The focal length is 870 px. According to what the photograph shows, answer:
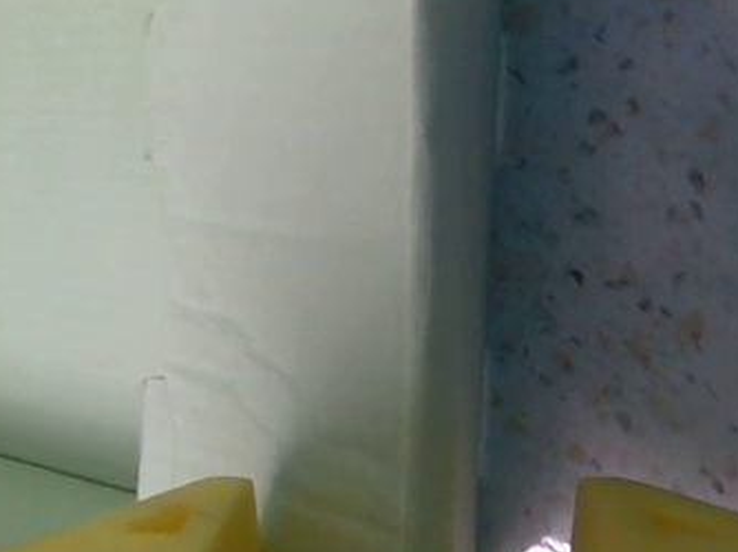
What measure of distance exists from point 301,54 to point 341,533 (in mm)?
48

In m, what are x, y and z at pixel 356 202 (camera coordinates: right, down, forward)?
(-0.001, -0.007, 0.084)

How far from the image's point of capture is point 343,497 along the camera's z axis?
0.088m

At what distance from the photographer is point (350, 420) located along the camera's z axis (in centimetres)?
8.7

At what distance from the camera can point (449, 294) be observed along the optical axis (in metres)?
0.084

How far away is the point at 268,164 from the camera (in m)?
0.090

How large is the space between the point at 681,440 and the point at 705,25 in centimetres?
5.4

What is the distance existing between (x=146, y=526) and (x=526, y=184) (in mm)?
67

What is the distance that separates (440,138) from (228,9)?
2.8cm

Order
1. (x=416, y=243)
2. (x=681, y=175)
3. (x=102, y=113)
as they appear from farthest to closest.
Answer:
(x=102, y=113) > (x=681, y=175) > (x=416, y=243)

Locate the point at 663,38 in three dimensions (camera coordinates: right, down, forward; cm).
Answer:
(3.8, -3.1, 10.8)

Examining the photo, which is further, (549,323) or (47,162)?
(47,162)

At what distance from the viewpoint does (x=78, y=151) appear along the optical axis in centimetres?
15.5

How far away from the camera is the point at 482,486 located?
12.9cm

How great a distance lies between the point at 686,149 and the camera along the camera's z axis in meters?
0.109

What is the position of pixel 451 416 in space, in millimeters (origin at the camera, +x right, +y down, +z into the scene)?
(8, 14, 86)

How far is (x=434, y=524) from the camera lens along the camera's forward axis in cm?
8.6

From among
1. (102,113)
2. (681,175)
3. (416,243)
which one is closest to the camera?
(416,243)

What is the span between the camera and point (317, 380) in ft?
0.292

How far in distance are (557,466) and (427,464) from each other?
0.045 metres

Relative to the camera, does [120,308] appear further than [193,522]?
Yes

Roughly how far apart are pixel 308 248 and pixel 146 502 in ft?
0.095

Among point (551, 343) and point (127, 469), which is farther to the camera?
point (127, 469)
